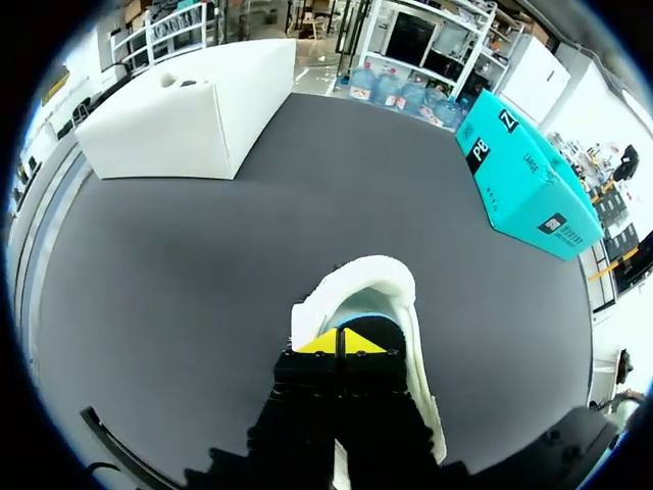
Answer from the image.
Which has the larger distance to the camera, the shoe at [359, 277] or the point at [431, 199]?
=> The point at [431, 199].
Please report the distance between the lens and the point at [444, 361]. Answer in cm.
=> Around 19.6cm.
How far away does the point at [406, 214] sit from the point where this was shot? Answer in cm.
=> Around 27.1cm.
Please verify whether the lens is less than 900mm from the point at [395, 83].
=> Nope.
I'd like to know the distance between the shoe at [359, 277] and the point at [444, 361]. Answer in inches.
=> Around 7.1in.
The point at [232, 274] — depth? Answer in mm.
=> Around 197mm.
